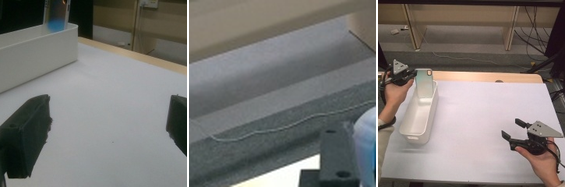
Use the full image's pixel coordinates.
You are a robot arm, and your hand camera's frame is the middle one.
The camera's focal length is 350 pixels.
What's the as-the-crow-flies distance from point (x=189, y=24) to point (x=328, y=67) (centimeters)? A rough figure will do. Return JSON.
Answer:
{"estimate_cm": 73}
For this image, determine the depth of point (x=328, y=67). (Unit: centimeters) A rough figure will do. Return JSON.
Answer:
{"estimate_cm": 184}
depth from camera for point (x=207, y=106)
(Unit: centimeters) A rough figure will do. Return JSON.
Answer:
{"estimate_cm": 183}
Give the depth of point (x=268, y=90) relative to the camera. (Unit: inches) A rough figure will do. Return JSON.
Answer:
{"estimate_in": 71}
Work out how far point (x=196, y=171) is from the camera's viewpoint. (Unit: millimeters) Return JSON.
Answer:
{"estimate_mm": 1419}
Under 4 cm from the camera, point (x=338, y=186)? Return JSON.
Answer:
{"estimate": false}
